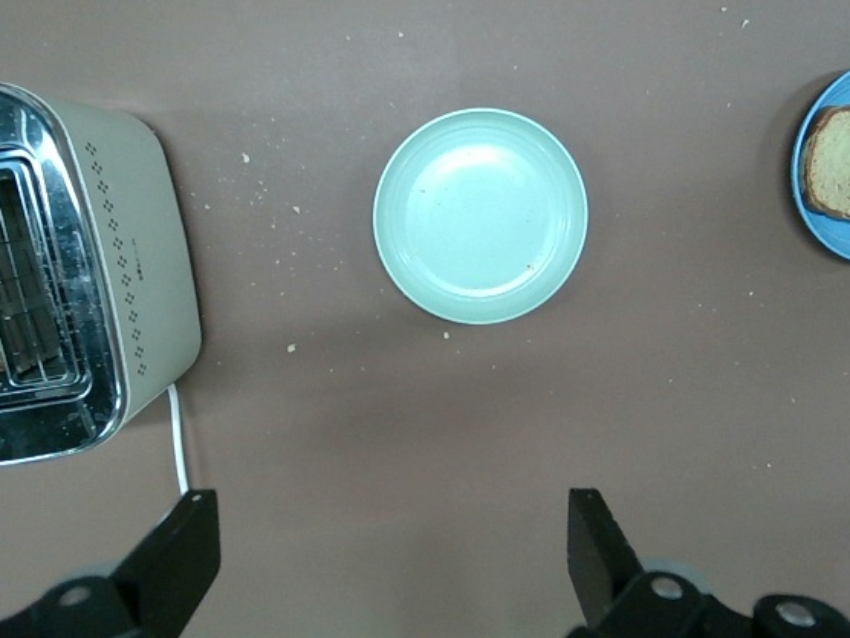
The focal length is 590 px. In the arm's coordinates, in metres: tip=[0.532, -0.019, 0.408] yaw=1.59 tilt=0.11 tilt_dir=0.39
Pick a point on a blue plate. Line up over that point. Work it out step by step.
Blue plate: at (480, 202)
Where the gripper would land: (405, 264)
Offset right in the image ≈ 0.073 m
Offset up in the image ≈ 0.056 m
Image right, in the arm's axes = (cos(yaw), sin(yaw)) = (cos(1.59), sin(1.59)) = (-0.019, 1.000)
Image up, in the arm's axes = (-sin(yaw), cos(yaw)) = (-1.000, -0.019)
Move = offset right × image right + offset up × image up = 0.073 × (-0.019, 1.000) + 0.056 × (-1.000, -0.019) = (-0.057, 0.072) m
New position = tip + move = (0.532, -0.019) + (-0.057, 0.072) = (0.475, 0.053) m
Distance to move = √((-0.057)² + 0.072²) = 0.092 m
Lined up already (within 0.02 m)? 0.092 ≥ 0.02, so no
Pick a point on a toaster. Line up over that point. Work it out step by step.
Toaster: at (63, 228)
Where the gripper would land: (405, 264)
Offset right in the image ≈ -0.214 m
Offset up in the image ≈ 0.058 m
Image right, in the arm's axes = (cos(yaw), sin(yaw)) = (cos(1.59), sin(1.59)) = (-0.019, 1.000)
Image up, in the arm's axes = (-sin(yaw), cos(yaw)) = (-1.000, -0.019)
Move = offset right × image right + offset up × image up = -0.214 × (-0.019, 1.000) + 0.058 × (-1.000, -0.019) = (-0.054, -0.215) m
New position = tip + move = (0.532, -0.019) + (-0.054, -0.215) = (0.478, -0.234) m
Distance to move = √((-0.054)² + (-0.215)²) = 0.222 m
Lined up already (within 0.02 m)? 0.222 ≥ 0.02, so no
